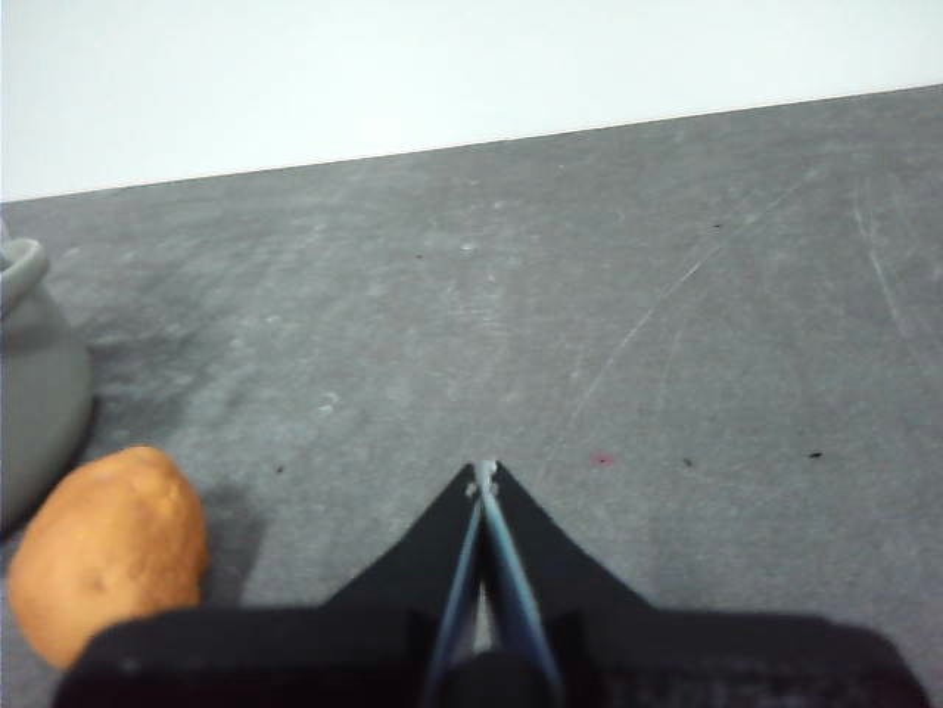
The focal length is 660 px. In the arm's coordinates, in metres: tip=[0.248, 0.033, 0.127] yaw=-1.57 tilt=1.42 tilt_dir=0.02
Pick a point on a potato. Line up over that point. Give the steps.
Potato: at (108, 549)
Where the gripper would land: below the image
Gap right in the image: about -0.140 m
Gap up in the image: about 0.065 m
Image right, in the arm's axes = (cos(yaw), sin(yaw)) = (cos(-1.57), sin(-1.57)) = (0.001, -1.000)
Image up, in the arm's axes = (-sin(yaw), cos(yaw)) = (1.000, 0.001)
Move = gap right * image right + gap up * image up = -0.140 * (0.001, -1.000) + 0.065 * (1.000, 0.001) = (0.065, 0.140) m
Target = tip + move = (0.248, 0.033) + (0.065, 0.140) = (0.313, 0.173) m
Length of the move = sqrt(0.065^2 + 0.140^2) = 0.154 m
Lined up already (within 0.02 m)? 0.154 >= 0.02, so no
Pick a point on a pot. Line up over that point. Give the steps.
Pot: at (37, 393)
Where the gripper would land: below the image
Gap right in the image: about -0.219 m
Gap up in the image: about 0.161 m
Image right, in the arm's axes = (cos(yaw), sin(yaw)) = (cos(-1.57), sin(-1.57)) = (0.001, -1.000)
Image up, in the arm's axes = (-sin(yaw), cos(yaw)) = (1.000, 0.001)
Move = gap right * image right + gap up * image up = -0.219 * (0.001, -1.000) + 0.161 * (1.000, 0.001) = (0.161, 0.219) m
Target = tip + move = (0.248, 0.033) + (0.161, 0.219) = (0.409, 0.252) m
Length of the move = sqrt(0.161^2 + 0.219^2) = 0.272 m
Lined up already (within 0.02 m)? 0.272 >= 0.02, so no
